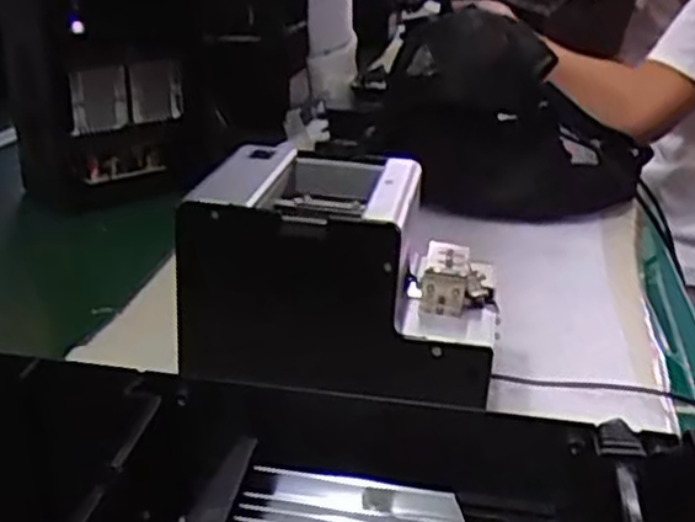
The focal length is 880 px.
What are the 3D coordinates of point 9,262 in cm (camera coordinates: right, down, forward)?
(-45.9, 0.3, 118.1)

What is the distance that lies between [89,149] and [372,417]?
2.558 feet

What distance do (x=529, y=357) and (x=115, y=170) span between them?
0.603 m

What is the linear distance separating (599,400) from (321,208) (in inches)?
8.83

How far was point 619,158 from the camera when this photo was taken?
973 millimetres

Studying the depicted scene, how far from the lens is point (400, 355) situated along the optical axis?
480 mm

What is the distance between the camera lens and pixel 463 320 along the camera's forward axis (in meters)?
0.507

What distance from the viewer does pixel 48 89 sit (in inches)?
36.25

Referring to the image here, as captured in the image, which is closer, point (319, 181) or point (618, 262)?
point (319, 181)

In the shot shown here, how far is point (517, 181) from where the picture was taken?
2.969 feet

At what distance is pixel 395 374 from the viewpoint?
0.471 m

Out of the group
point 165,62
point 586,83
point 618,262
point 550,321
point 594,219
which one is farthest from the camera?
point 586,83

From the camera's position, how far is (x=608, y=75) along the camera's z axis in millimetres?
1214

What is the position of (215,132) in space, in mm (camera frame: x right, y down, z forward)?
(-170, -166, 1130)

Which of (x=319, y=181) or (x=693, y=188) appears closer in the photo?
(x=319, y=181)

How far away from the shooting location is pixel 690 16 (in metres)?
1.127

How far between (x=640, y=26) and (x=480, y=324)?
124.0 centimetres

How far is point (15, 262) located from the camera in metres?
1.181

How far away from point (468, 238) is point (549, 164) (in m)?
0.141

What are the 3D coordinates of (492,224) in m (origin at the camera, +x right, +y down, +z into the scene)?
(0.144, -0.036, 0.881)

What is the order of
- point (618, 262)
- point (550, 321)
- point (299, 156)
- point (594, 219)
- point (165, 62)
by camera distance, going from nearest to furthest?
1. point (299, 156)
2. point (550, 321)
3. point (618, 262)
4. point (594, 219)
5. point (165, 62)

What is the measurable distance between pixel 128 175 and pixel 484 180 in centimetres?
42.1
